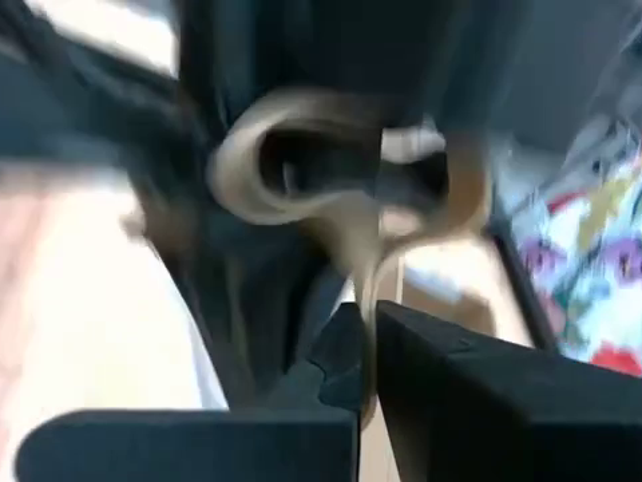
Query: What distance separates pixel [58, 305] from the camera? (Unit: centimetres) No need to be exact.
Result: Depth: 27 centimetres.
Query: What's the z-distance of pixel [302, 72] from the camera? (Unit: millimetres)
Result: It's roughly 99 millimetres from the lens.
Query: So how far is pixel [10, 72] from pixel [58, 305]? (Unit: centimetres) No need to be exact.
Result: The distance is about 24 centimetres.
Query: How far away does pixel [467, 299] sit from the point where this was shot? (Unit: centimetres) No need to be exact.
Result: Roughly 45 centimetres from the viewpoint.
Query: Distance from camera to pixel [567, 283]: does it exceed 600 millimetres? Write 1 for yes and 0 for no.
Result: 1
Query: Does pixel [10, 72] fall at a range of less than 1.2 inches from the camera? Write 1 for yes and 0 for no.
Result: 0
